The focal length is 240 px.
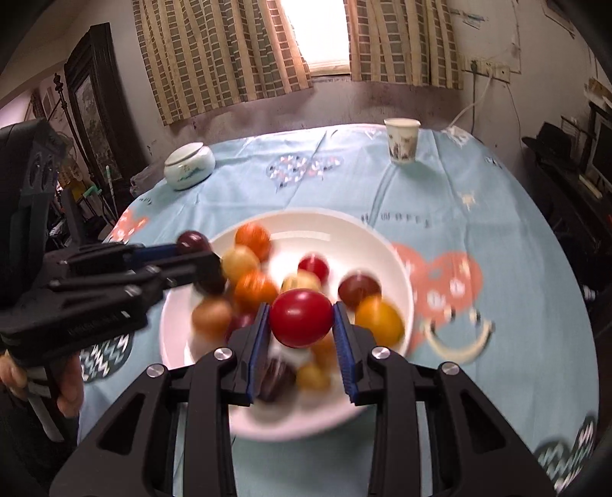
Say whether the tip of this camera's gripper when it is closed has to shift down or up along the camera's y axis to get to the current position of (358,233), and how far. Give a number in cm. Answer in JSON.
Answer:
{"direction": "up", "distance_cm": 5.5}

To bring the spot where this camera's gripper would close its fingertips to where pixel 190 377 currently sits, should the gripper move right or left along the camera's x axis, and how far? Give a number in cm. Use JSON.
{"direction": "left", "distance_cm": 4.2}

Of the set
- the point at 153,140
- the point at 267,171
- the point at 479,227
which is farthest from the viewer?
the point at 153,140

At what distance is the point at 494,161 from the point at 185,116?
1317 mm

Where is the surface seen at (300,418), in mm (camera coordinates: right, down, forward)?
(-2, 128, 145)

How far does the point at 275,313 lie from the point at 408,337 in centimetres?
11.4

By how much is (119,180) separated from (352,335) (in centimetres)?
184.1

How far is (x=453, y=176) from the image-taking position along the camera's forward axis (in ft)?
1.142

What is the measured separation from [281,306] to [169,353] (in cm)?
16.3

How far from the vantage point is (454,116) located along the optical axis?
0.786 meters

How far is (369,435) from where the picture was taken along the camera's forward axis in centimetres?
13.8

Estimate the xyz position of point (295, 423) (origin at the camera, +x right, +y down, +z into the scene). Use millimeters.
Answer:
(-6, 128, 138)

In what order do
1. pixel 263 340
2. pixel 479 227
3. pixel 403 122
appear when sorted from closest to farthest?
pixel 263 340 → pixel 479 227 → pixel 403 122

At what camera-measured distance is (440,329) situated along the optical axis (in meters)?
0.187

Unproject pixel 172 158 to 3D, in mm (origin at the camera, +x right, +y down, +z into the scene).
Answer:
(-325, -226, 486)

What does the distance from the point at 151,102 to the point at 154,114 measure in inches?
3.42

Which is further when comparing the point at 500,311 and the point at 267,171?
the point at 267,171

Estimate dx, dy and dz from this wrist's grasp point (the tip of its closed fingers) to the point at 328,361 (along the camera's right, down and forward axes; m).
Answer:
(0.019, 0.049, 0.038)

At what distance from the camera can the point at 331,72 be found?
32.22 inches

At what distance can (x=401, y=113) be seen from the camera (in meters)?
0.877

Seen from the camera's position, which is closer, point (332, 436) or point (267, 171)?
point (332, 436)

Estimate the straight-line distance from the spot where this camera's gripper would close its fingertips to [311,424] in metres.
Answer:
0.085

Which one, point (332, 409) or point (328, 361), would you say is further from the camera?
point (328, 361)

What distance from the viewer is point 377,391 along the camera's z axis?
0.064 metres

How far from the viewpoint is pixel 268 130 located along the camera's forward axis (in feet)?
3.623

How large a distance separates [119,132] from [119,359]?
5.274ft

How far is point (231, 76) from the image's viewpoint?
812 millimetres
